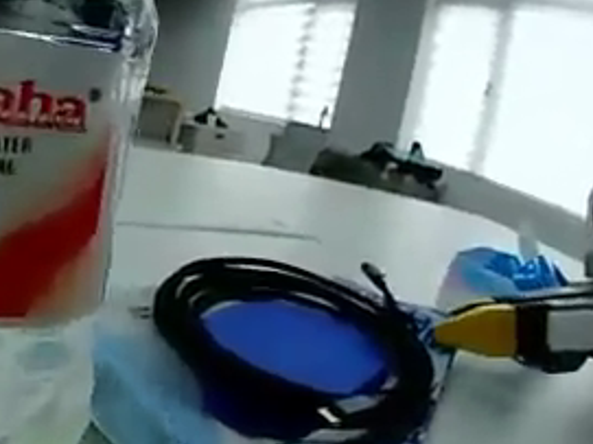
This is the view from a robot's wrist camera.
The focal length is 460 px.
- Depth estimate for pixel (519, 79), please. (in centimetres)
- 238.8 centimetres.
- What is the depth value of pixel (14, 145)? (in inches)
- 2.7 inches.
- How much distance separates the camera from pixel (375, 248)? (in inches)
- 21.8 inches.
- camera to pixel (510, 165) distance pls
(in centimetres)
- 241.5 centimetres.
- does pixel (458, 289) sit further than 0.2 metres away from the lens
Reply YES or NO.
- YES.
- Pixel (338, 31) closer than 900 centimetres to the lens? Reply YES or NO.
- YES.
